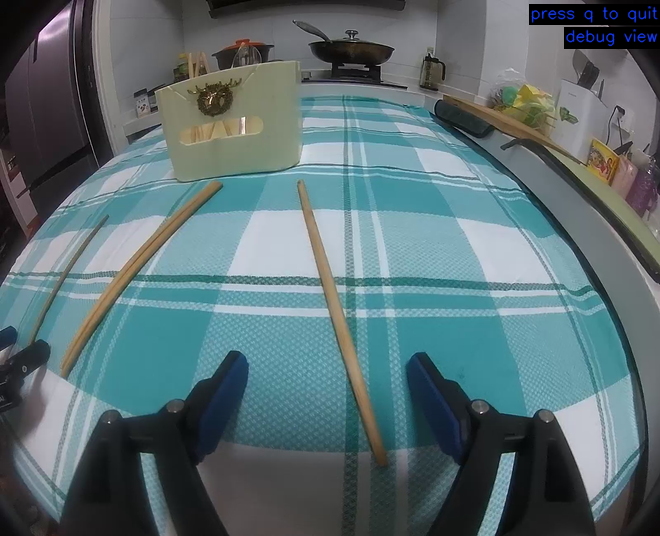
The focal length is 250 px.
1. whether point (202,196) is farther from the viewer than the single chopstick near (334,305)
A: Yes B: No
A
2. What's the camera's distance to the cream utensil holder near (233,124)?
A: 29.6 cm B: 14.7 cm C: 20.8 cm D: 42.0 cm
C
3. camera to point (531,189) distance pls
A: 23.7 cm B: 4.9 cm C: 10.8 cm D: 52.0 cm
A
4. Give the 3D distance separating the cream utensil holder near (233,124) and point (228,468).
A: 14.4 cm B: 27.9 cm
B
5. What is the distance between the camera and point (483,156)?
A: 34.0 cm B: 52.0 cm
A
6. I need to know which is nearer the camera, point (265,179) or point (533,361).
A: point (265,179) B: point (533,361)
B
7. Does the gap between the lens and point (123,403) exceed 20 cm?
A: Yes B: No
B
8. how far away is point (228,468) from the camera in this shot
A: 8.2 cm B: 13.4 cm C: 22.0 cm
A
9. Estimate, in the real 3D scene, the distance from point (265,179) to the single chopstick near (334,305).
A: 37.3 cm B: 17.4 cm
B
